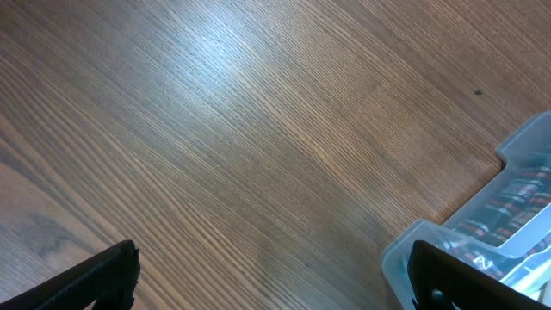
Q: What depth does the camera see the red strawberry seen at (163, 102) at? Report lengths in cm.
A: not found
Q: Can the camera see the container right now?
A: yes
Q: Measure how far the spot at (108, 209) and the spot at (208, 225) are from each other. Report lengths in cm.
A: 10.6
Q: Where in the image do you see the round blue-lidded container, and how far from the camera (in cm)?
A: no round blue-lidded container visible
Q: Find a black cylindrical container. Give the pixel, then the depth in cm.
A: not in this picture
